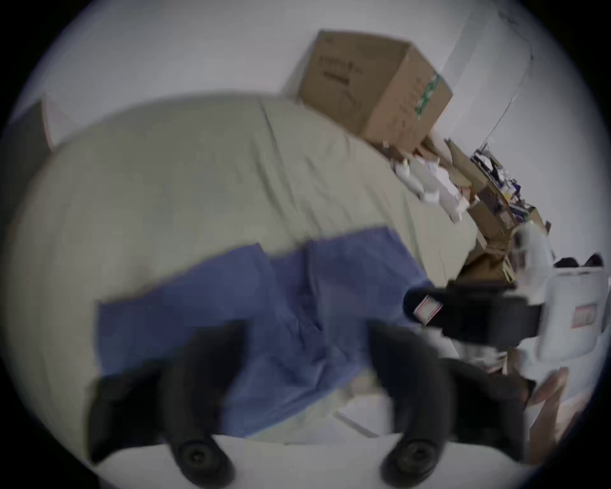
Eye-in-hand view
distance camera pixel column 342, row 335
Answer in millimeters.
I'd say 181 mm.
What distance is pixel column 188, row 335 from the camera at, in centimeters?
13.5 cm, roughly.
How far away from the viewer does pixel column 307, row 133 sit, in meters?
That's 0.494 m.
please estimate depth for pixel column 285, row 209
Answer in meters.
Depth: 0.272 m.
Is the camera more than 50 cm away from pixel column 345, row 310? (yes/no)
no
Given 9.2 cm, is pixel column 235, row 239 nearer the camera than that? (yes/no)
no
